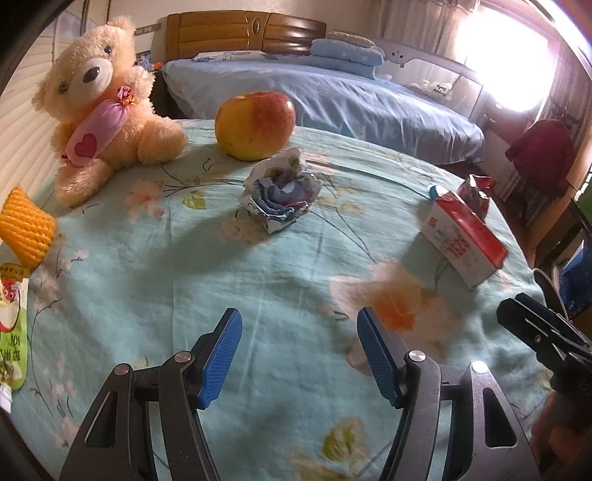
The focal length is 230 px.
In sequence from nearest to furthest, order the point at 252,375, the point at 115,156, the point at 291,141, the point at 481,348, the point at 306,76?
the point at 252,375 → the point at 481,348 → the point at 115,156 → the point at 291,141 → the point at 306,76

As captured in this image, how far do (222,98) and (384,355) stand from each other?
54.5cm

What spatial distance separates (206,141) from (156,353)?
271 mm

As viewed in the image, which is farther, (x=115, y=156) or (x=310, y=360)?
(x=115, y=156)

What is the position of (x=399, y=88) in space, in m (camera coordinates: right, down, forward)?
(0.728, -1.222, 1.240)

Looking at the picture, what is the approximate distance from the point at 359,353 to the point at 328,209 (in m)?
0.131

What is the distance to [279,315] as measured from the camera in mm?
140

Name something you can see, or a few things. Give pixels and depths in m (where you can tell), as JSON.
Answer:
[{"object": "orange foam fruit net", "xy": [26, 226]}, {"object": "teal bedspread", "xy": [167, 278], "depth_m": 0.142}, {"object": "green packet", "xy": [13, 333]}, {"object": "red milk carton", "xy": [463, 239], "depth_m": 0.162}, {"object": "crumpled wrapper", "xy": [283, 191], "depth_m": 0.170}, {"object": "apple", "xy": [255, 124], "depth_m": 0.205}]

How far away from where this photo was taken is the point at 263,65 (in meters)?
0.968

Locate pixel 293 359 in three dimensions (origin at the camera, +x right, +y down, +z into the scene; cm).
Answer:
(-0.4, 6.1, 12.4)

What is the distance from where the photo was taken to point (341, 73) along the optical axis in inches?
43.63

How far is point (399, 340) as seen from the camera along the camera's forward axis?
0.279 ft

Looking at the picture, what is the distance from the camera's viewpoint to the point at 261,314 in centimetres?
13.9

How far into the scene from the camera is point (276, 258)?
0.167m

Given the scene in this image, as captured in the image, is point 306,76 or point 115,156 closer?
point 115,156

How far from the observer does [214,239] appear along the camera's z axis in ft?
0.556

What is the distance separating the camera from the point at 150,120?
0.198 meters

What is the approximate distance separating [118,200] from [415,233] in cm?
31.3
